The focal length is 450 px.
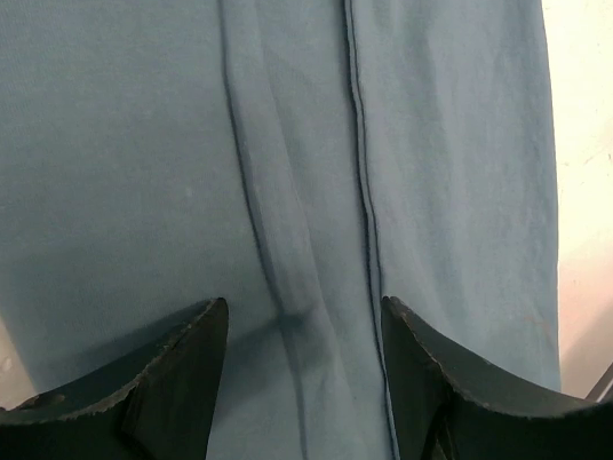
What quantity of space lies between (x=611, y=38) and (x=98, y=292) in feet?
1.144

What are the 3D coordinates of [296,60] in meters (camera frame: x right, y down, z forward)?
(-0.003, -0.062, 0.163)

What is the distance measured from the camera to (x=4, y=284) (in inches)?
4.78

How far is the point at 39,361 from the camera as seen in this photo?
5.01 inches

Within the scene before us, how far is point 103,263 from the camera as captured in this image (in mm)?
134

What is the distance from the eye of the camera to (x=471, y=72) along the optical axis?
216mm

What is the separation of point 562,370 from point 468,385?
0.892 ft

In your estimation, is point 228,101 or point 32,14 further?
point 228,101

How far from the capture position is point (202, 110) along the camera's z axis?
0.480 feet

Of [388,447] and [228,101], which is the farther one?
[388,447]

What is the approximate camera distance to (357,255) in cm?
18.7

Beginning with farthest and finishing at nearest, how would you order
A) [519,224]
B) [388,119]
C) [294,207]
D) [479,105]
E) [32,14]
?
[519,224], [479,105], [388,119], [294,207], [32,14]

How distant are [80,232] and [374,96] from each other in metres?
0.121

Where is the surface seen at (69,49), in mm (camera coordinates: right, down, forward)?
(-65, -49, 125)

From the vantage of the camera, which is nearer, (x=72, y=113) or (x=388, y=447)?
(x=72, y=113)

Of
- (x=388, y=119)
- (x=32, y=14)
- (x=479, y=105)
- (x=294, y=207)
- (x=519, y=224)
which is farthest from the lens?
(x=519, y=224)

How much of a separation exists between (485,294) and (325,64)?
0.493ft

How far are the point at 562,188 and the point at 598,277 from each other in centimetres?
8.9

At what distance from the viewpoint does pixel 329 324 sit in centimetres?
18.2

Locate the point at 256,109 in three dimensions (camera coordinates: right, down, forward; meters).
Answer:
(-0.017, -0.042, 0.156)

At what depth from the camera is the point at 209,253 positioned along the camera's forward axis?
15.2 cm

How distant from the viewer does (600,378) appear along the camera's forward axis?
33.0 centimetres

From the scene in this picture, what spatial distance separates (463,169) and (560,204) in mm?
101
